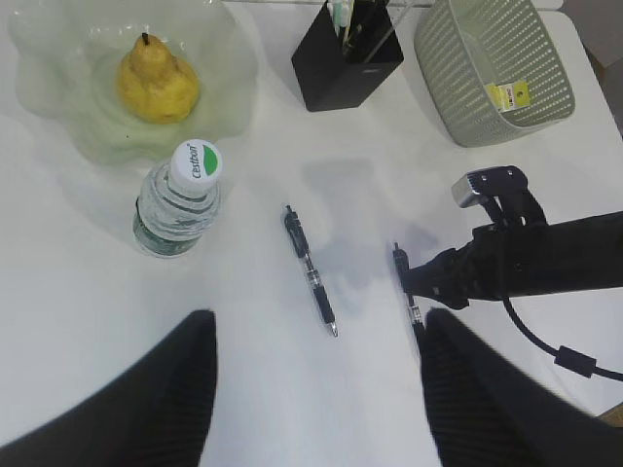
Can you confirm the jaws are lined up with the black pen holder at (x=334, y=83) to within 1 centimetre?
No.

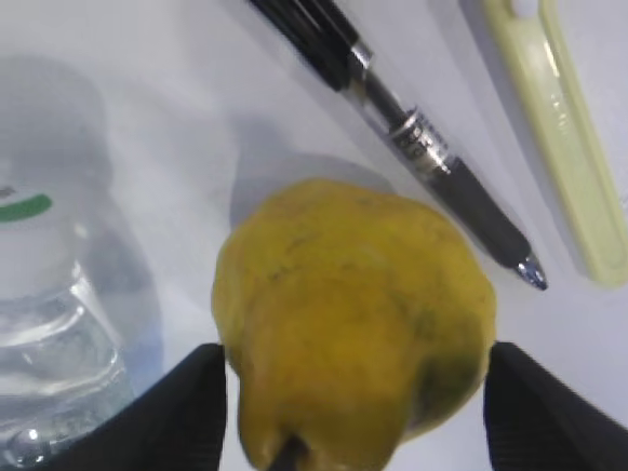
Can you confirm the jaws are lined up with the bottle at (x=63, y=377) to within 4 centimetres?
No.

